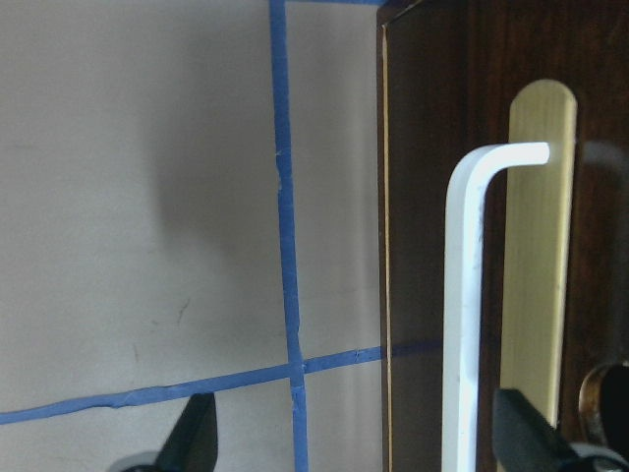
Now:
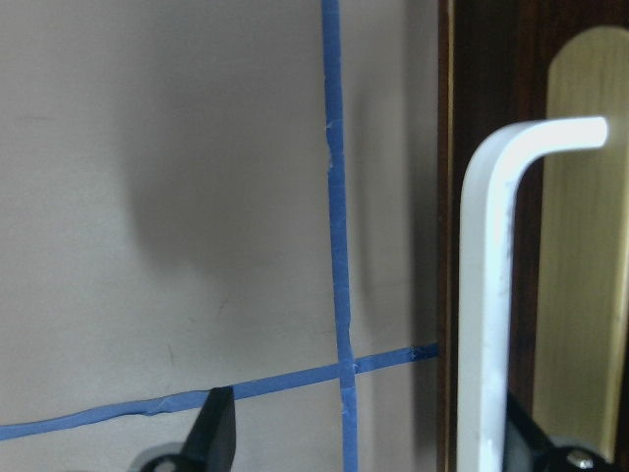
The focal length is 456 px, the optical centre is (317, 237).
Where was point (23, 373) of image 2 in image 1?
[3, 367]
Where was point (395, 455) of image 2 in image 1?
[342, 450]
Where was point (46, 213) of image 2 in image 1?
[28, 227]
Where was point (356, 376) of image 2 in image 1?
[305, 375]
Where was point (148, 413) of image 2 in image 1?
[115, 406]
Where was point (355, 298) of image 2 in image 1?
[303, 305]
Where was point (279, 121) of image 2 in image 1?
[234, 150]
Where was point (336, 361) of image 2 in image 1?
[286, 361]
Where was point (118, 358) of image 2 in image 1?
[89, 355]
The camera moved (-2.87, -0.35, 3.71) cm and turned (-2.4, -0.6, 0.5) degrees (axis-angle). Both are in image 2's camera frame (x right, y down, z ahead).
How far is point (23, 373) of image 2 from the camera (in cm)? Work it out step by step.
In image 1: (3, 367)
Lens distortion: small
With the camera's turn undone = (3, 367) rotated by (2.4, 0.6, -0.5) degrees = (14, 348)
Parallax in y = 348 − 373 = -25 px
Pixels from centre = 348 − 237 = 111 px
Depth = (focal length × move down − pixels from centre × move ahead) ÷ parallax = (456 × (-0.35) − 111 × 3.71) ÷ (-25) = (-159.6 − 411.81) ÷ (-25) = -571.41 ÷ (-25) = 22.9 cm
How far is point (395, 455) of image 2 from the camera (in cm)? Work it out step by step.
In image 1: (342, 450)
Lens distortion: small
With the camera's turn undone = (342, 450) rotated by (2.4, 0.6, -0.5) degrees = (348, 427)
Parallax in x = 348 − 395 = -47 px
Pixels from centre = 348 − 317 = 31 px
Depth = (focal length × move right − pixels from centre × move ahead) ÷ parallax = (456 × (-2.87) − 31 × 3.71) ÷ (-47) = (-1308.72 − 115.01) ÷ (-47) = -1423.73 ÷ (-47) = 30.3 cm
